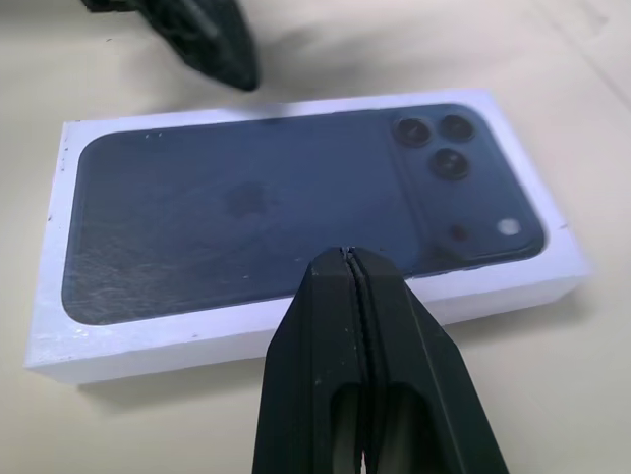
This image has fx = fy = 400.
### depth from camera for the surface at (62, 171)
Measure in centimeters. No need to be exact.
13 centimeters

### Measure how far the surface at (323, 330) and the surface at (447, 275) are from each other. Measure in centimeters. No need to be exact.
8 centimeters

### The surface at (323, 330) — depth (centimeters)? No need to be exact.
6 centimeters

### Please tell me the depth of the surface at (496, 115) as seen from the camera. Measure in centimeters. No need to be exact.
17 centimeters

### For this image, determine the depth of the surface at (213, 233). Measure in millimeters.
119 millimeters

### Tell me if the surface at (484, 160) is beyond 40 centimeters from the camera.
No

